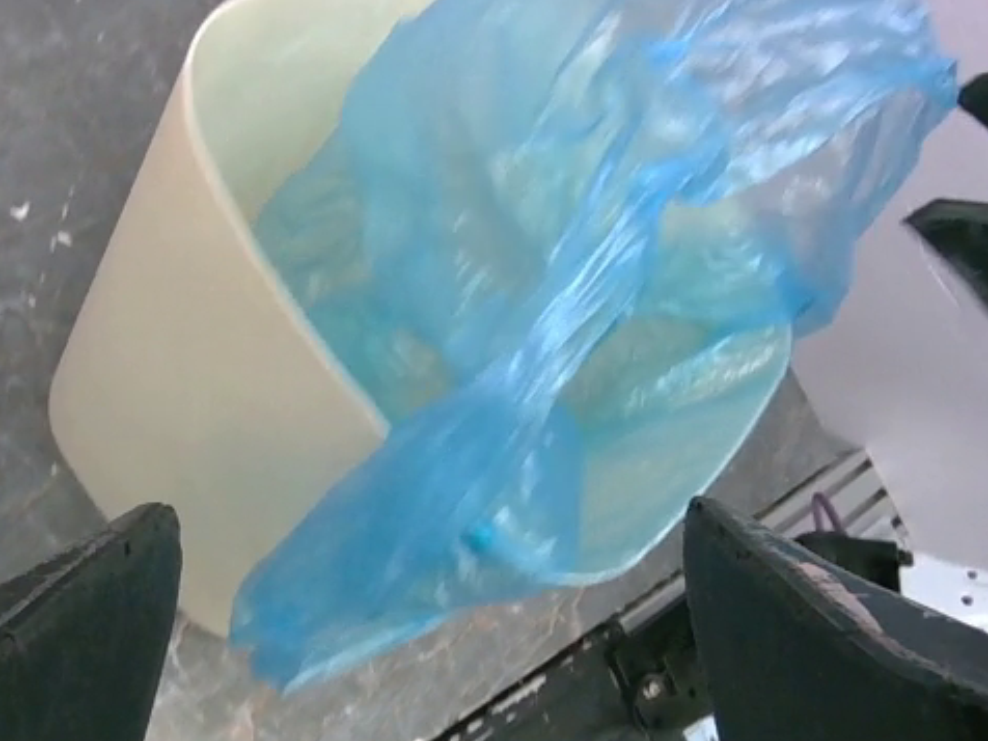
(1) Work out how far left or right the trash bin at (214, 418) is from the claw. Report lengths in cm.
Solution: Left by 6.9 cm.
(2) Tell me if the trash bag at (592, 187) is further right than the fingers. True or false?
Solution: True.
